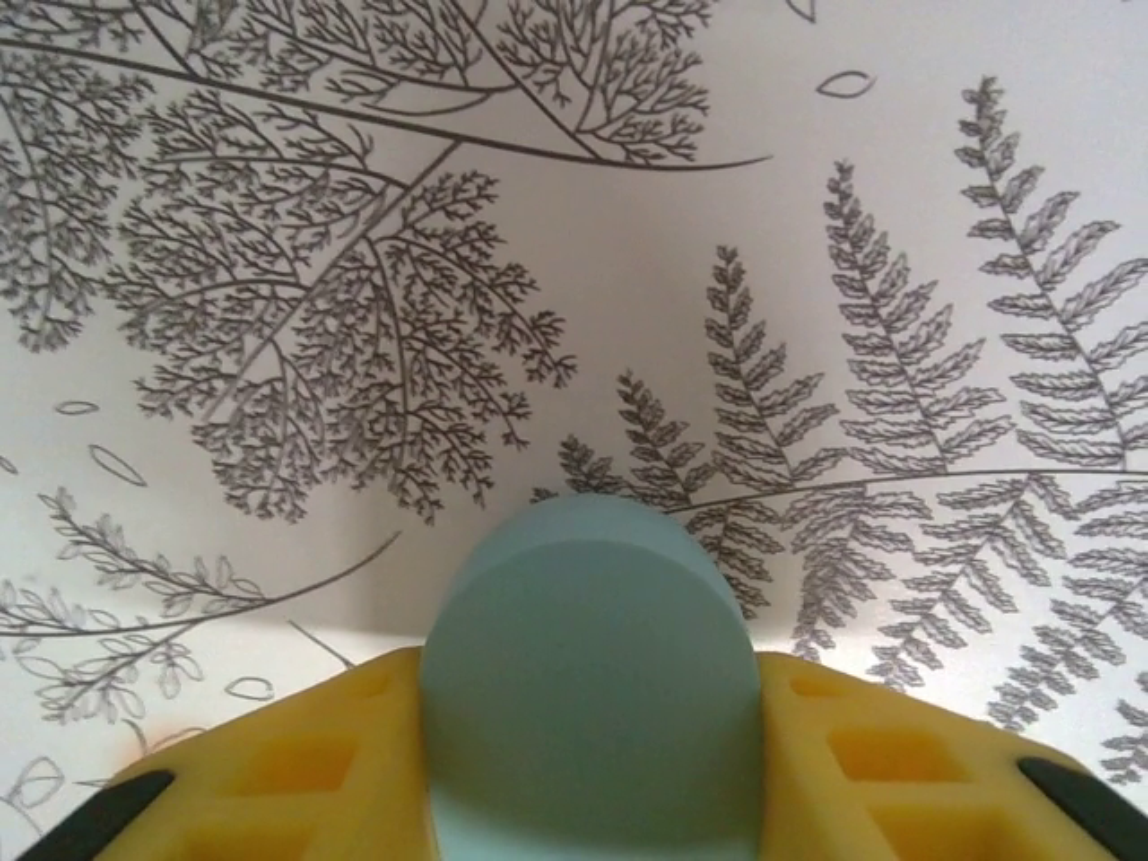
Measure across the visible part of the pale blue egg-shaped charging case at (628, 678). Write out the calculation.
Real size ~ 3.7 cm
Opposite edges: (420, 678), (757, 678)
Size in the image = 757 - 420 = 337 px
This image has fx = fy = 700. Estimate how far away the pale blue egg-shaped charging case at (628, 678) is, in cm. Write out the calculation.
Depth = focal length * real size / size in the image = 700 * 3.7 / 337 = 7.7 cm
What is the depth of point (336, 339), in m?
0.10
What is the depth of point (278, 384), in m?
0.10
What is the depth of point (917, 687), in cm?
10.5
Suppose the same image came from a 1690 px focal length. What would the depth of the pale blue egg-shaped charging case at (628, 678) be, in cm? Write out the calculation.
Depth = focal length * real size / size in the image = 1690 * 3.7 / 337 = 18.6 cm
